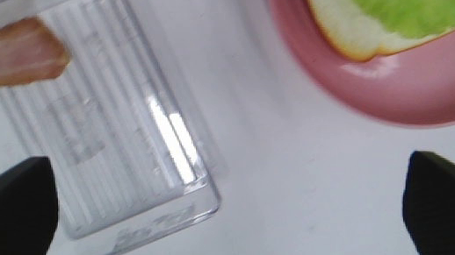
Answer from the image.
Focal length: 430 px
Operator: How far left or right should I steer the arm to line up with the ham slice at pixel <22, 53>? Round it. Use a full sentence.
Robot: The arm's lateral step to align the jaws with the ham slice at pixel <22, 53> is 15 centimetres to the left.
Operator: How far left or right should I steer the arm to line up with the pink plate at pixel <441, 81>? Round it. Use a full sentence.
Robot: The arm's lateral step to align the jaws with the pink plate at pixel <441, 81> is 17 centimetres to the right.
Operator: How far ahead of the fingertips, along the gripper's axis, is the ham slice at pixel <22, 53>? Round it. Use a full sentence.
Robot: The approach depth from the fingertips to the ham slice at pixel <22, 53> is about 21 centimetres.
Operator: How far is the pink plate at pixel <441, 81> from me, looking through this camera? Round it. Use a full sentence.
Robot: The camera sees the pink plate at pixel <441, 81> at a depth of 34 centimetres.
